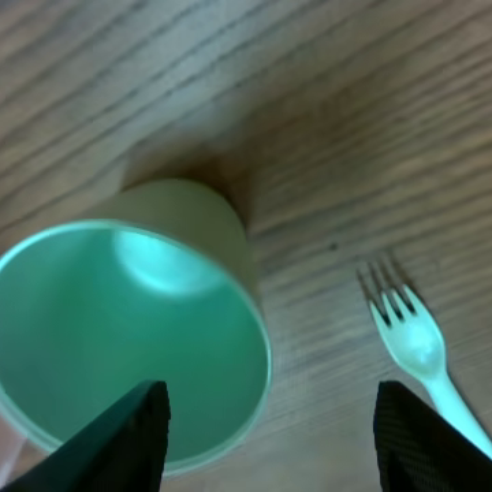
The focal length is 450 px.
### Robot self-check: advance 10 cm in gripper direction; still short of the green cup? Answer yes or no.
no

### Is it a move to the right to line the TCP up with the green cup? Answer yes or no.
no

